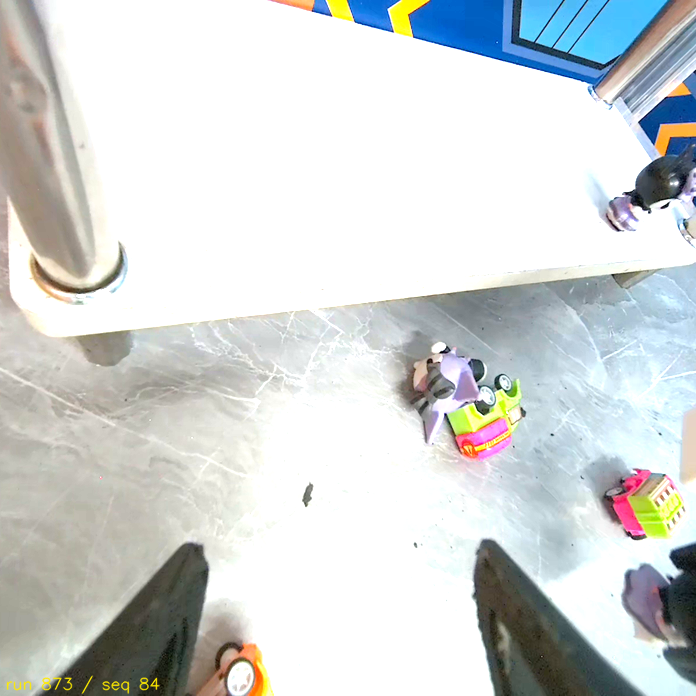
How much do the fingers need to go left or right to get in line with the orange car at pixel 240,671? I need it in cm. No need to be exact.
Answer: 4 cm left
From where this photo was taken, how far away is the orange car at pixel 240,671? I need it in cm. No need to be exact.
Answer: 14 cm
